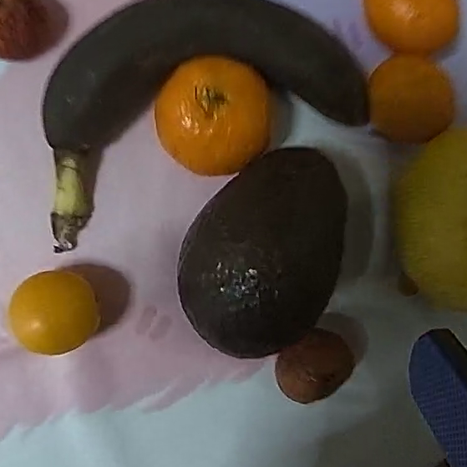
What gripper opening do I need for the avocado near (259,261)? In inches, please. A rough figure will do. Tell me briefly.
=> Approximately 3 in.
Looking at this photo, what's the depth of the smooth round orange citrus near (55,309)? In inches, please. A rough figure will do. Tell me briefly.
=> Roughly 7 in from the viewpoint.
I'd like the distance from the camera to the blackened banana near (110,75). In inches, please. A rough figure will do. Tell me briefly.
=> Approximately 7 in.
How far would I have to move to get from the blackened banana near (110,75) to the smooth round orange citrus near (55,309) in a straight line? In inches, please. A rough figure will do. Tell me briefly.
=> 4 in
